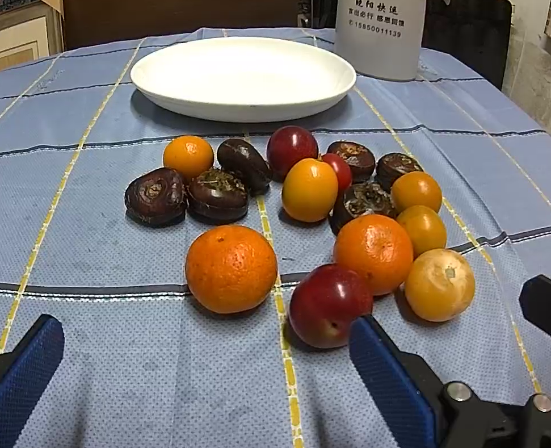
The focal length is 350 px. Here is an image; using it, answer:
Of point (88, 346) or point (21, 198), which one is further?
point (21, 198)

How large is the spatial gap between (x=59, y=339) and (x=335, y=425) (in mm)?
123

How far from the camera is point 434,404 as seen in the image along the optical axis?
0.070 meters

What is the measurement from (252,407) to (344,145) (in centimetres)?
20.6

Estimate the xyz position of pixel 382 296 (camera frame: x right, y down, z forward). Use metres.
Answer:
(0.064, 0.042, 0.197)

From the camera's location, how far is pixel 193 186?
0.218 m

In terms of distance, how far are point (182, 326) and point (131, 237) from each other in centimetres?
7.6

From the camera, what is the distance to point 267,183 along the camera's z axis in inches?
9.54

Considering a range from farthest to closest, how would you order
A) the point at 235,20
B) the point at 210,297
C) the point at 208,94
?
the point at 235,20 > the point at 208,94 > the point at 210,297

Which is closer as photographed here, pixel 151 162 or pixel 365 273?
pixel 365 273

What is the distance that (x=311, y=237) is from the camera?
8.96 inches

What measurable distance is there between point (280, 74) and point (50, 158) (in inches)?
11.77

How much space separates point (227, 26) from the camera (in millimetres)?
1069

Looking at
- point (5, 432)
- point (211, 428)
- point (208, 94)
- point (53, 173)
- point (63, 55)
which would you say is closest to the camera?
point (5, 432)

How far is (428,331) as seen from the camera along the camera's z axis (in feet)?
0.591

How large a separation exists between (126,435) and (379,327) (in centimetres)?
11.7

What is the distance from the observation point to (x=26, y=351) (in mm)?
74

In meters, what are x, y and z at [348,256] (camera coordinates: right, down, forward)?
(0.039, 0.017, 0.181)

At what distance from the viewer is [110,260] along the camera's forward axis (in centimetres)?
19.7

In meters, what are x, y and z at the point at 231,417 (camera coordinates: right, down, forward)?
(-0.016, 0.088, 0.140)

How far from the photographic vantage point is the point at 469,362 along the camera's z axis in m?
0.165

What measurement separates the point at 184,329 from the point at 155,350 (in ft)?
0.063

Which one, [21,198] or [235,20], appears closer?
[21,198]
